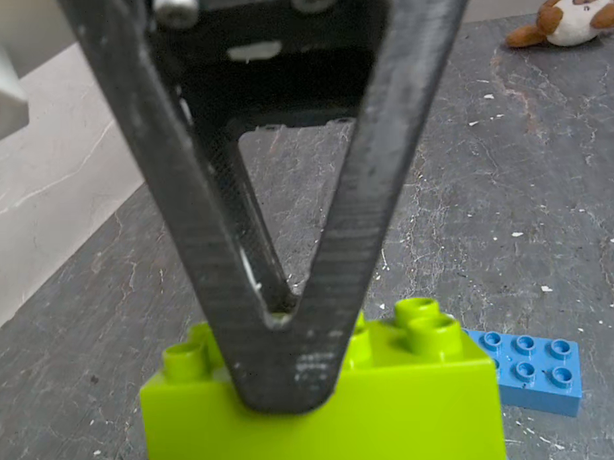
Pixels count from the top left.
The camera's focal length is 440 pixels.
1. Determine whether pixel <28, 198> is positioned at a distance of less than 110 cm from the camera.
yes
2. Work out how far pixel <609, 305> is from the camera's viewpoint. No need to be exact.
29 cm
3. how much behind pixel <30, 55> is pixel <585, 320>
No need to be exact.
18 cm
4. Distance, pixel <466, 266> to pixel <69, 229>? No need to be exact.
44 cm
